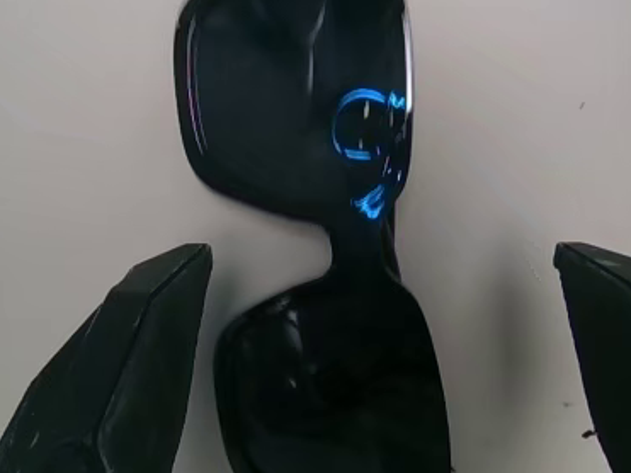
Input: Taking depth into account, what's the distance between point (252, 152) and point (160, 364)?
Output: Around 64 millimeters
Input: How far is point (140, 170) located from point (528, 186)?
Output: Around 96 millimeters
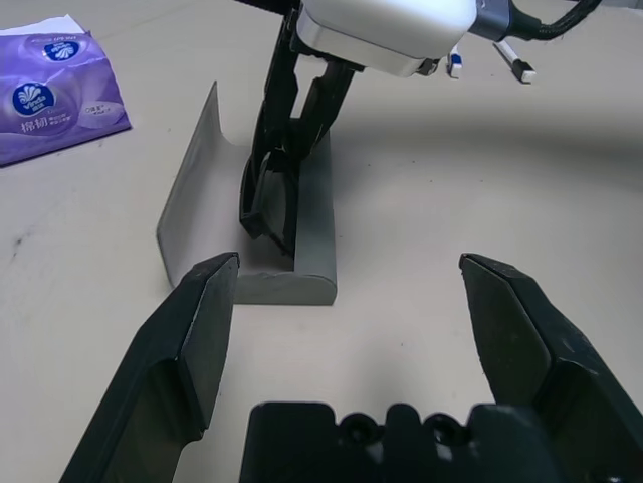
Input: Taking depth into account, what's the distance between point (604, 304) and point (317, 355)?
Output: Around 158 millimeters
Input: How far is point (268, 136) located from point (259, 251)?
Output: Around 67 millimeters
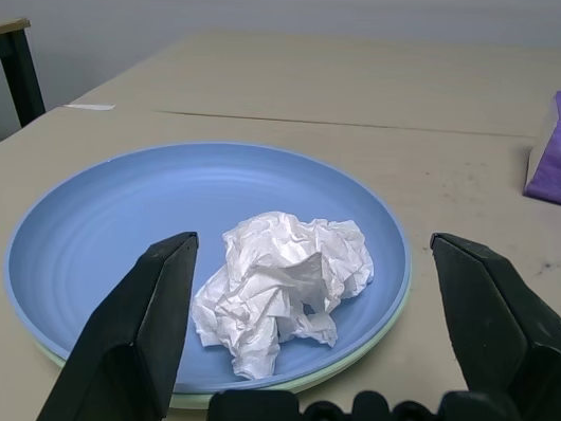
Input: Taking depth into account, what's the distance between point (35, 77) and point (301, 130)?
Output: Around 895 millimeters
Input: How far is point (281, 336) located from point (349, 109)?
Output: Around 369 millimeters
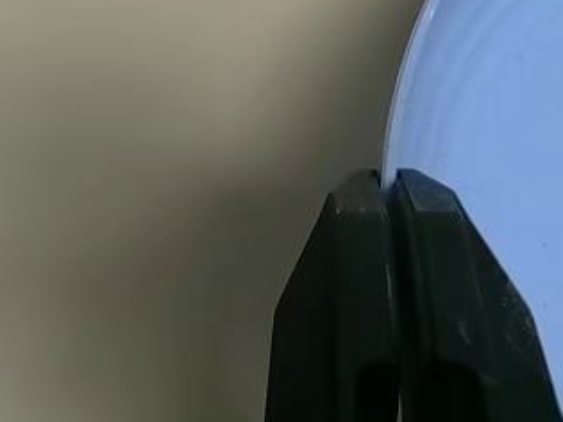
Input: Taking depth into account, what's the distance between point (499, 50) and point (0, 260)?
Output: Around 136 millimeters
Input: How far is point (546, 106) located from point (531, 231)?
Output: Around 29 millimeters
